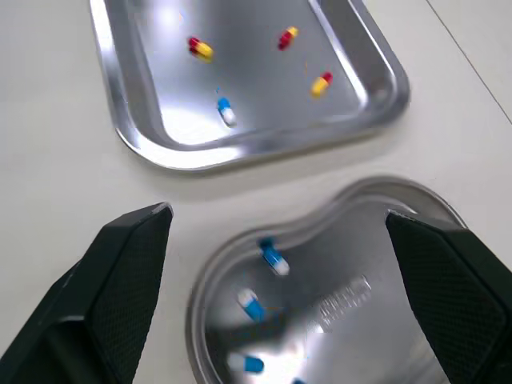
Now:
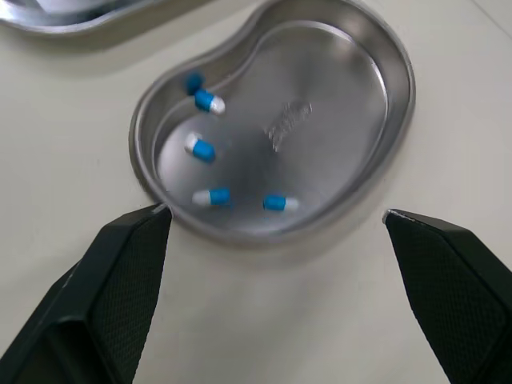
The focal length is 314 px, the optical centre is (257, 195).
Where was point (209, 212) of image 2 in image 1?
[238, 378]
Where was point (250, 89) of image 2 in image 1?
[316, 257]
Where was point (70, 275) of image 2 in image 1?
on the gripper
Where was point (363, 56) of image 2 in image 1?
hidden
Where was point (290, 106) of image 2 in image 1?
[349, 287]
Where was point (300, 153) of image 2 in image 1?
[344, 341]
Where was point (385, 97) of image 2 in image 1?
hidden
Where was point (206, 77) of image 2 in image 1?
[281, 238]
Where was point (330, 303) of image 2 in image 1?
out of view
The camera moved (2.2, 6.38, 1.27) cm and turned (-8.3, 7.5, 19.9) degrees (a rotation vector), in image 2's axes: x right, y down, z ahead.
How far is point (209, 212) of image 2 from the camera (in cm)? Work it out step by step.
Match in image 1: (238, 378)
Lens distortion: small
Without the rotation = (238, 378) rotated by (8.3, -7.5, -19.9) degrees = (252, 325)
Parallax in y = 325 - 212 = 113 px
Pixels from centre = 325 - 195 = 130 px
Depth = (focal length * move down - pixels from centre * move ahead) / parallax = (314 * 6.38 - 130 * 1.27) / 113 = (2003.32 - 165.1) / 113 = 1838.22 / 113 = 16.3 cm
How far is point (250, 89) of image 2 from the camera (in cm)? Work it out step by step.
Match in image 1: (316, 257)
Lens distortion: small
Without the rotation = (316, 257) rotated by (8.3, -7.5, -19.9) degrees = (284, 195)
Parallax in y = 195 - 89 = 106 px
Pixels from centre = 195 - 195 = 0 px
Depth = (focal length * move down - pixels from centre * move ahead) / parallax = (314 * 6.38 - 0 * 1.27) / 106 = (2003.32 - 0) / 106 = 2003.32 / 106 = 18.9 cm
